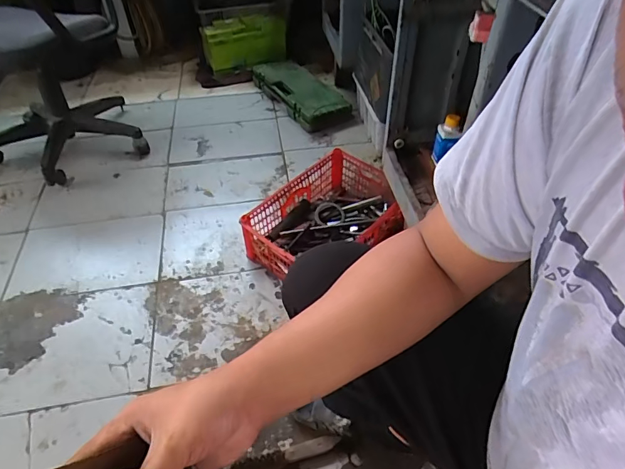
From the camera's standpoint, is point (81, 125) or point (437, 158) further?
point (81, 125)

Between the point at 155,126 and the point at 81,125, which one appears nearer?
the point at 81,125

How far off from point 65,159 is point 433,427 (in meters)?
1.33

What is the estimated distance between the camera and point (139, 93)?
162.7cm

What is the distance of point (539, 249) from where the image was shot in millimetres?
318

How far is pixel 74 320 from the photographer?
101.4 centimetres

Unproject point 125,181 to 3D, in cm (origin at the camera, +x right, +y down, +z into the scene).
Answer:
(-58.9, -16.7, 134.0)

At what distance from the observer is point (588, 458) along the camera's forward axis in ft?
0.89

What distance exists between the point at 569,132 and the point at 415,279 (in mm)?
197

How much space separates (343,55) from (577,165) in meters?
1.12

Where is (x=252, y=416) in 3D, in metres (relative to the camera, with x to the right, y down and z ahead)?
(-0.050, 0.153, 0.356)

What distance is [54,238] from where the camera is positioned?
1188 mm

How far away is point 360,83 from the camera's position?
4.019 ft

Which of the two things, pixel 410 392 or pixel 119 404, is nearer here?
pixel 410 392

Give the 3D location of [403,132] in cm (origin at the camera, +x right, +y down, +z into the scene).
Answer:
(20.9, -23.4, 97.8)

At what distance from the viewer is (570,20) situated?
228 mm

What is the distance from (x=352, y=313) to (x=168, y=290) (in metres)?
0.80

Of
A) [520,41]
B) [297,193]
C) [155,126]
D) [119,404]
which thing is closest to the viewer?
[520,41]

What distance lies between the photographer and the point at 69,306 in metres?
1.04

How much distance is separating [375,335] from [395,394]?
186mm

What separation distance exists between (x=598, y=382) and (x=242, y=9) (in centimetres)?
149.6

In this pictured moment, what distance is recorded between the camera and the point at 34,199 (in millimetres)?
1242

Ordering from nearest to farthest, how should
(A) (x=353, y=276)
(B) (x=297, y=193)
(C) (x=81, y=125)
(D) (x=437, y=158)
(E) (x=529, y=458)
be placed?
1. (E) (x=529, y=458)
2. (A) (x=353, y=276)
3. (D) (x=437, y=158)
4. (B) (x=297, y=193)
5. (C) (x=81, y=125)
